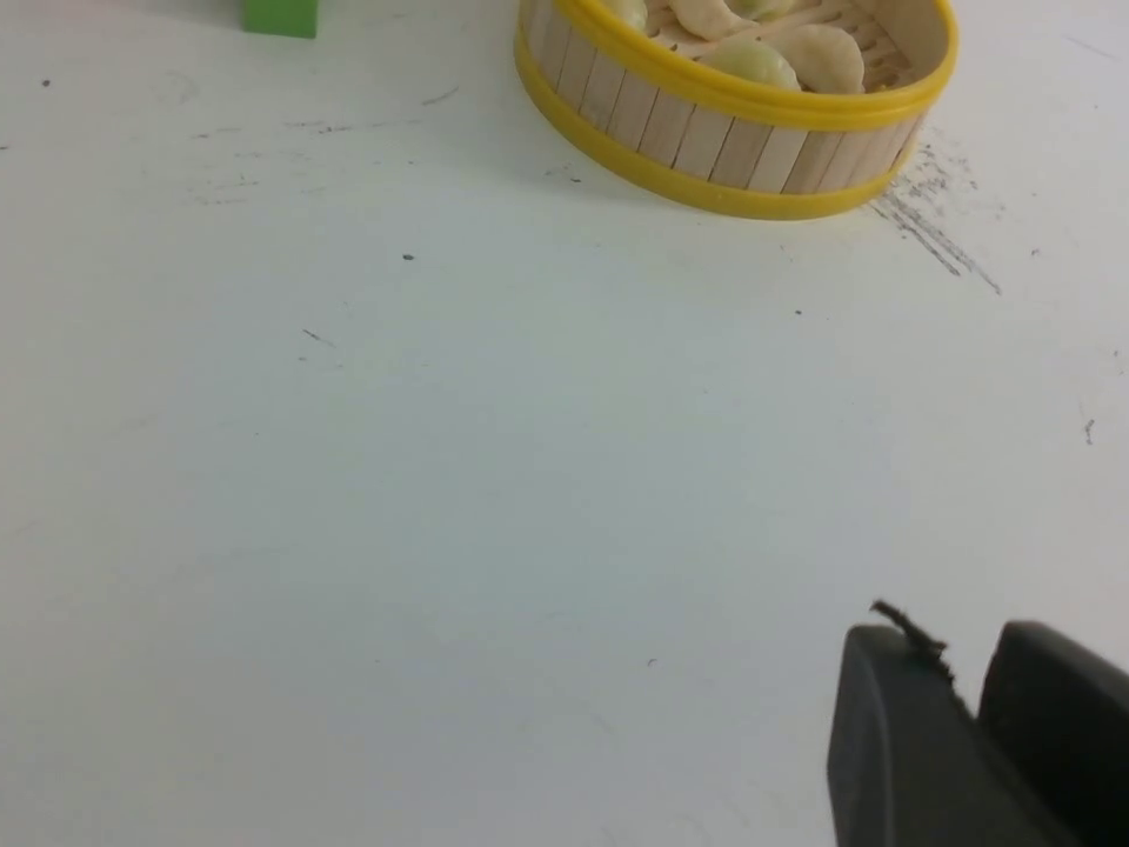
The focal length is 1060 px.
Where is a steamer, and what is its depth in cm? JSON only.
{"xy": [722, 128], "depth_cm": 48.8}
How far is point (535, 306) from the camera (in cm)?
44.9
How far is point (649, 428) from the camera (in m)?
0.42
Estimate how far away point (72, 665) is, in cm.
31.0
